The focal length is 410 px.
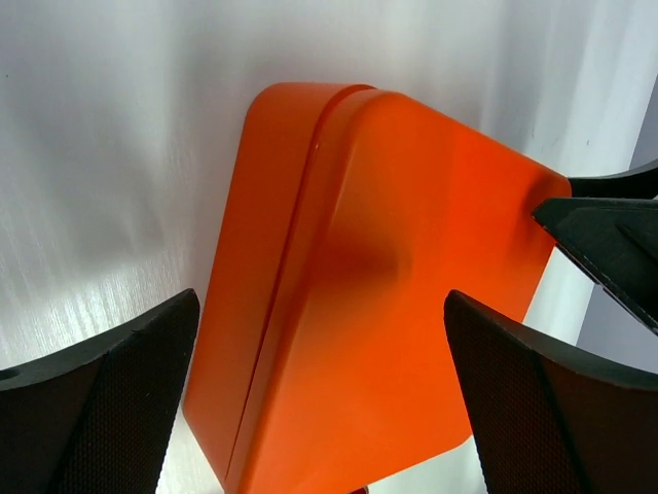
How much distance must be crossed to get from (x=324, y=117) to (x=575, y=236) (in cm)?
13.7

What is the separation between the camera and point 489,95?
0.897 ft

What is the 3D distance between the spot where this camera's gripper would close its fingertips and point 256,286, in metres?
0.03

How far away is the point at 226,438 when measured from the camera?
16.7 centimetres

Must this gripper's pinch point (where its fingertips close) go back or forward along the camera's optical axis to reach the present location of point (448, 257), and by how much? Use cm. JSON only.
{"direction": "forward", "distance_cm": 3.1}

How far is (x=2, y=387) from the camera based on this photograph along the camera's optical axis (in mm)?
62

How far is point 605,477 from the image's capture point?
0.227ft

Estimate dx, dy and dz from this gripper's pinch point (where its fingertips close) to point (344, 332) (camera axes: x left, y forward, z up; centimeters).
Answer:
(-0.9, 0.6, -1.4)

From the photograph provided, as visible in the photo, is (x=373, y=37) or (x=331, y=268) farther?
(x=373, y=37)

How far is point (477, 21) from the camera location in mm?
243

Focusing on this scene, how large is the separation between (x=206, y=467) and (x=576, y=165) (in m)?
0.41

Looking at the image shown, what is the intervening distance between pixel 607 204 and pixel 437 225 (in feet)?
0.28

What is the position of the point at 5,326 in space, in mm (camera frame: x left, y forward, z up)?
(117, 143, -28)

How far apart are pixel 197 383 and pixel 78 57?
14.2 centimetres

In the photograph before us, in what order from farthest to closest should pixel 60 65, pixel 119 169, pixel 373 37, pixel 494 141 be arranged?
1. pixel 373 37
2. pixel 494 141
3. pixel 119 169
4. pixel 60 65

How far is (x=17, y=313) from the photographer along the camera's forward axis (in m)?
0.14

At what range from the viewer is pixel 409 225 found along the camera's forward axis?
158mm

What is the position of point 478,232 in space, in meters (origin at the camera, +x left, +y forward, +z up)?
(-0.070, 0.189, 0.008)

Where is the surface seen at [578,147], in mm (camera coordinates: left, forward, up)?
(-237, 382, 97)

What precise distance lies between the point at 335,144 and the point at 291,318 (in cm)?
6.1

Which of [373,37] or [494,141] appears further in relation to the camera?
[373,37]

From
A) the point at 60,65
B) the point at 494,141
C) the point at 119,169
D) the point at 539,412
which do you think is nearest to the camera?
the point at 539,412

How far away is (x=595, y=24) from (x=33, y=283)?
424 mm

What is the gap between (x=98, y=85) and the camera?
0.453ft

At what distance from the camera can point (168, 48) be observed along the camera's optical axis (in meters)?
0.15

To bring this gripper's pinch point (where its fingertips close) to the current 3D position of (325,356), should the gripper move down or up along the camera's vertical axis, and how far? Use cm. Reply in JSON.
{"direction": "down", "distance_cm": 2.3}

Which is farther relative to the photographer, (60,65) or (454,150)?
(454,150)
